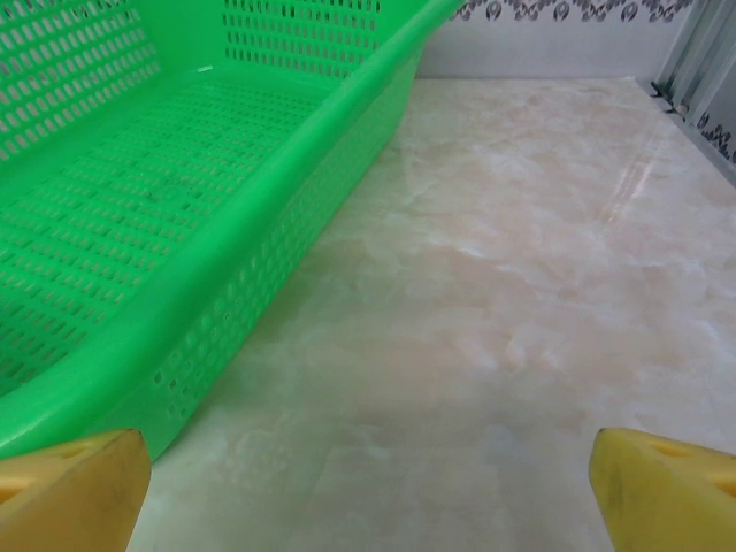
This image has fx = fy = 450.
The bright green basket located at <188, 138> lies to the gripper's left.
Ignoring sideways offset, the bright green basket located at <188, 138> is ahead of the fingertips along the gripper's pointing direction by 10.1 inches.
In the tool frame, the bright green basket located at <188, 138>'s up/down displacement from the approach line is 1.0 inches up.
